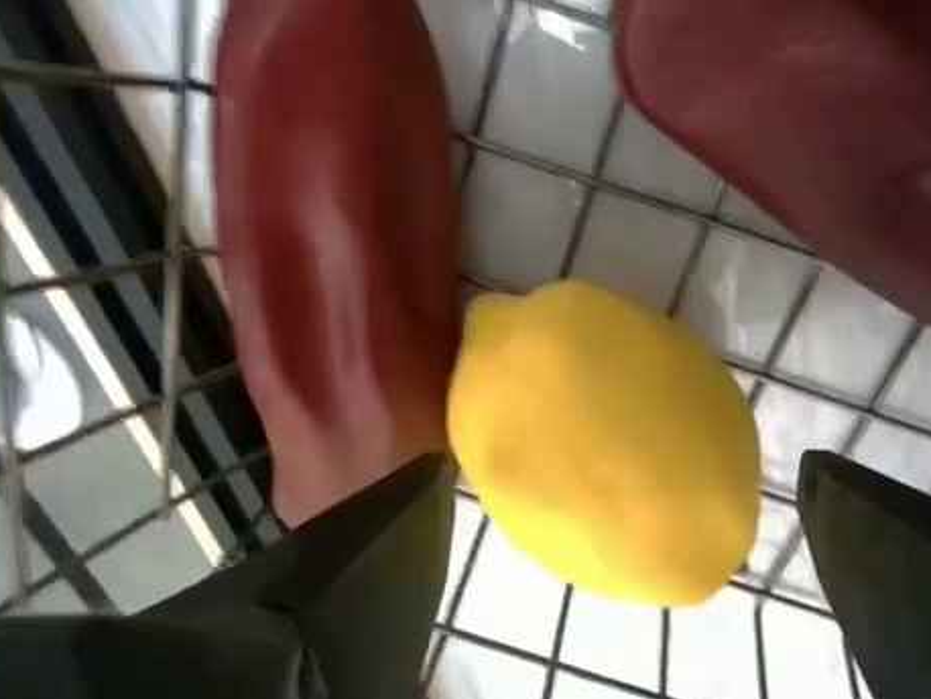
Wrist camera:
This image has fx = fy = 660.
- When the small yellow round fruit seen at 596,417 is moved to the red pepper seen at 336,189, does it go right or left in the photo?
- left
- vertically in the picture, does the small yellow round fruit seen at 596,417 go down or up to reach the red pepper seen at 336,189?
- up
